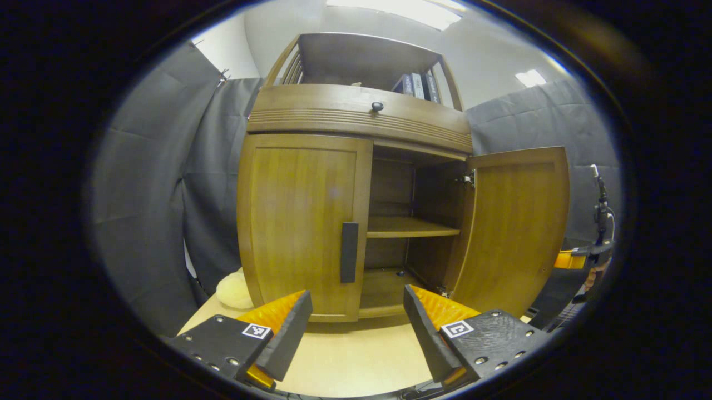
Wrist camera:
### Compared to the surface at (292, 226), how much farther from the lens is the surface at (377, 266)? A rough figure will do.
The surface at (377, 266) is farther by 44 centimetres.

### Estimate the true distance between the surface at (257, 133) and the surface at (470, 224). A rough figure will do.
Roughly 57 centimetres.

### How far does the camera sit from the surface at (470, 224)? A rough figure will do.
38 centimetres, roughly.

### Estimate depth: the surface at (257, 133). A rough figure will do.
It's roughly 33 centimetres from the lens.

